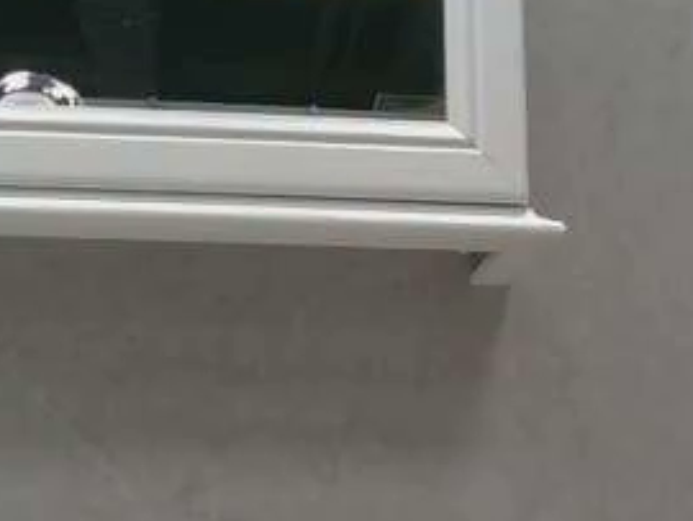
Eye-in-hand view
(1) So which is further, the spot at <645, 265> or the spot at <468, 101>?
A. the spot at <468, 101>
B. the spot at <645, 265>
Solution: B
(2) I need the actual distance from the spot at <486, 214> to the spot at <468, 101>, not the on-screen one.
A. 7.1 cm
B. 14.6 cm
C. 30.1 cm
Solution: A
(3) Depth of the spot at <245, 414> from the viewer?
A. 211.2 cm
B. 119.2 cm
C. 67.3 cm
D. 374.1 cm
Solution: C
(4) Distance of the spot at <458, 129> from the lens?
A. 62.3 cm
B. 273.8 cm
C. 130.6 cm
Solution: A
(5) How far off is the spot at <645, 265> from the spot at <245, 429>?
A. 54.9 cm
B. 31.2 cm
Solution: B
